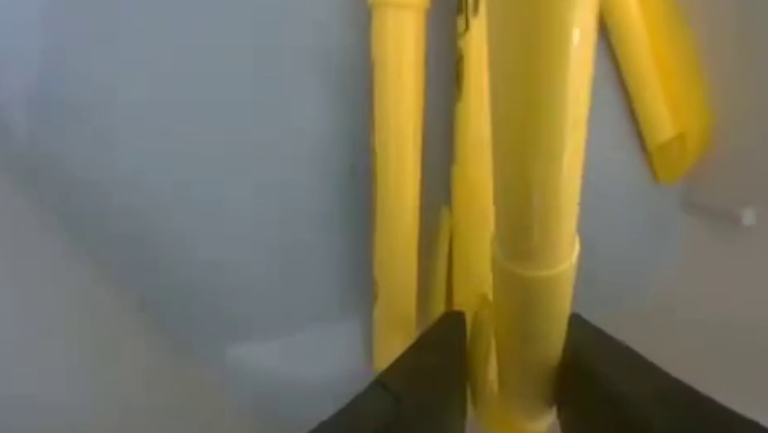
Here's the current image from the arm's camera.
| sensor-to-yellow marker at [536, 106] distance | 6.4 centimeters |
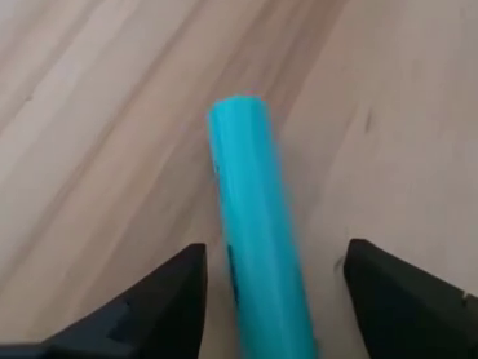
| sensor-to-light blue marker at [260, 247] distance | 7.3 centimeters |
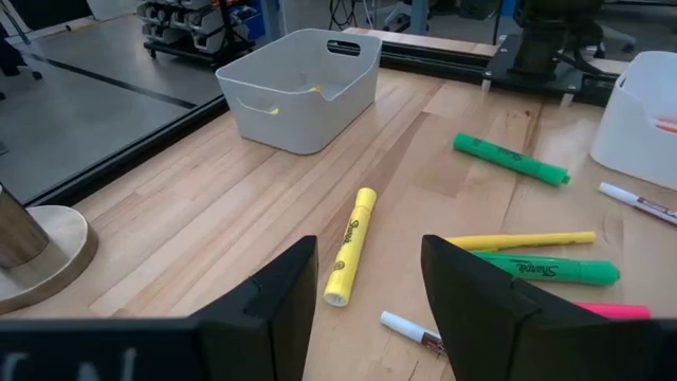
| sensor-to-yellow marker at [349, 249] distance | 27.3 centimeters |
